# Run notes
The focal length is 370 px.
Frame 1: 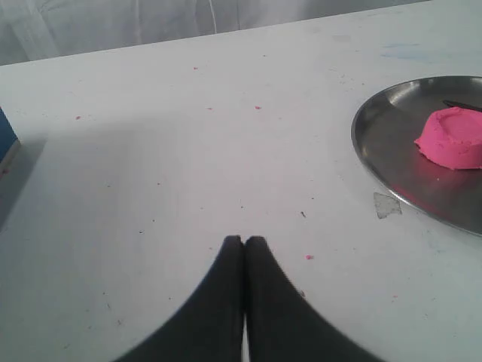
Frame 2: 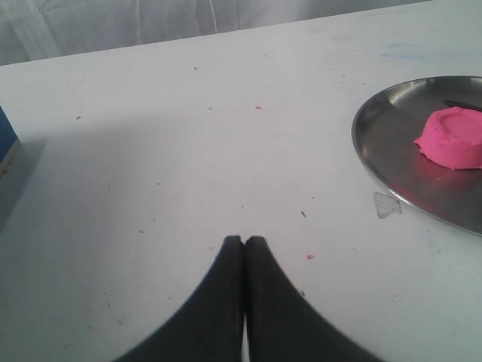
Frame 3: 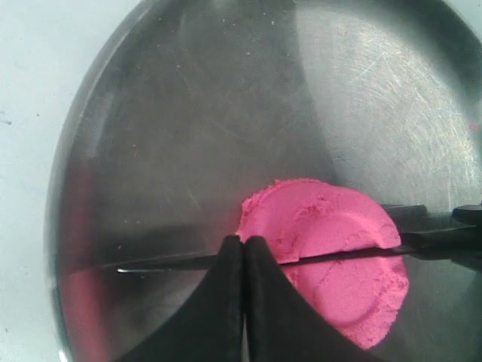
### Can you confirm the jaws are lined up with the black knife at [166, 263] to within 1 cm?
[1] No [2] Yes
[1]

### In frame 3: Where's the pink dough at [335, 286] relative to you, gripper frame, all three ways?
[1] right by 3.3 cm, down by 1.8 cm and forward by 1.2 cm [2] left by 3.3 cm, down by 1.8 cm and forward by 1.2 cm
[1]

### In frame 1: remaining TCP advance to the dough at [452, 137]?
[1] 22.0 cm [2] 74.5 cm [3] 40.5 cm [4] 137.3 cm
[1]

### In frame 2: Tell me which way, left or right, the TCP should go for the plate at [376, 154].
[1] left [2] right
[2]

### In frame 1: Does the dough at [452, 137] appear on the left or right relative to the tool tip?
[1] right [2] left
[1]

